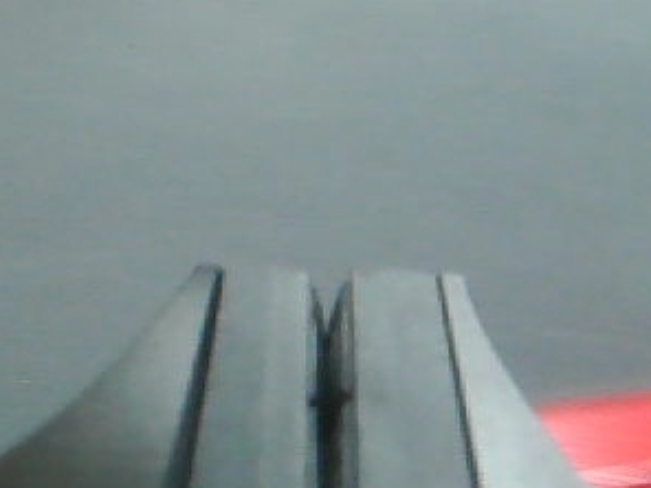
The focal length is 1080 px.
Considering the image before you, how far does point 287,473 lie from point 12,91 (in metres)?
0.44

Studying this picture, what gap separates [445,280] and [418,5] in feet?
1.83

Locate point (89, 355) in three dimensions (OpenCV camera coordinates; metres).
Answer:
(-0.069, 0.032, 0.324)

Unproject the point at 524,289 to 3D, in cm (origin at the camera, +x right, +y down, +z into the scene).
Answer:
(6.7, 1.5, 37.4)

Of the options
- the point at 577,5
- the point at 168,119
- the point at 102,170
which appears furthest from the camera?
the point at 577,5

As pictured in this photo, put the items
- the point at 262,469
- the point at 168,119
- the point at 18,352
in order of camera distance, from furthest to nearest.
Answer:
the point at 168,119
the point at 18,352
the point at 262,469

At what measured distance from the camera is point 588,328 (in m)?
0.36

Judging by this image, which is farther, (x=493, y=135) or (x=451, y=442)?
(x=493, y=135)

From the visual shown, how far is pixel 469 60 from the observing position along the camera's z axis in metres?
0.57

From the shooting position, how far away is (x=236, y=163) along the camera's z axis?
17.32 inches

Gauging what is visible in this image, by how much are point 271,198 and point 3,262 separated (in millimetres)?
104

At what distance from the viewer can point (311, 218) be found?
40.5 cm

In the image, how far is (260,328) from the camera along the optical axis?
99 mm

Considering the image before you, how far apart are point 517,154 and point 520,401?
38.5 cm

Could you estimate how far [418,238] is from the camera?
39.7 centimetres

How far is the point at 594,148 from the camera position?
0.48m

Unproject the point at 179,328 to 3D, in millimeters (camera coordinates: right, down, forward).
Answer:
(-13, 8, 100)

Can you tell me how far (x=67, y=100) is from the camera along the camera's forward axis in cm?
48.4

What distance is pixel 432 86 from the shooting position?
1.742 feet

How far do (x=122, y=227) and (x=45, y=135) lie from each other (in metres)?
0.08

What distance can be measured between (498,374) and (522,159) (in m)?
0.38

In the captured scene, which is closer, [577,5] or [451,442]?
[451,442]

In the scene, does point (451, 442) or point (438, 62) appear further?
point (438, 62)
